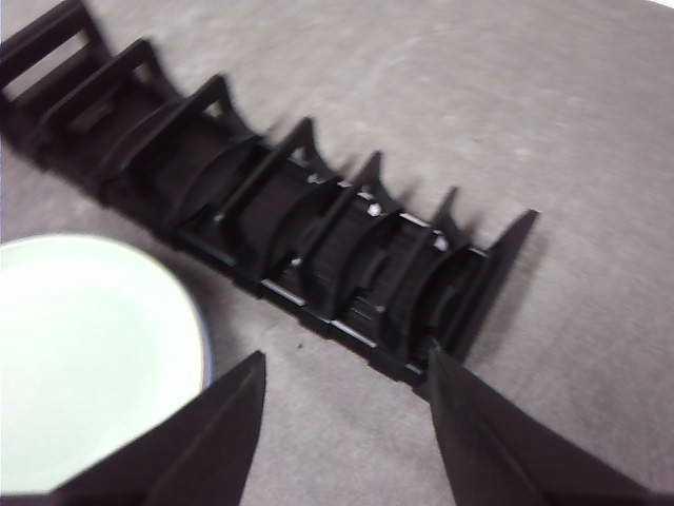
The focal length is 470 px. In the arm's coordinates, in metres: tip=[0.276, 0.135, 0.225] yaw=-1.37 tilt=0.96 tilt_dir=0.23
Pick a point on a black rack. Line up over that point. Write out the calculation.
Black rack: pixel (365, 285)
Going straight down, the gripper lands at: (355, 483)
Offset right in the image ≈ 0.008 m
Offset up in the image ≈ 0.125 m
Image right, in the arm's axes = (cos(yaw), sin(yaw)) = (cos(-1.37), sin(-1.37)) = (0.199, -0.980)
Image up, in the arm's axes = (-sin(yaw), cos(yaw)) = (0.980, 0.199)
Move = offset right * image right + offset up * image up = 0.008 * (0.199, -0.980) + 0.125 * (0.980, 0.199) = (0.124, 0.017) m
New position = tip + move = (0.276, 0.135) + (0.124, 0.017) = (0.400, 0.152) m
Distance to move = sqrt(0.124^2 + 0.017^2) = 0.125 m
Lined up before the move (within 0.02 m)? 0.125 >= 0.02, so no
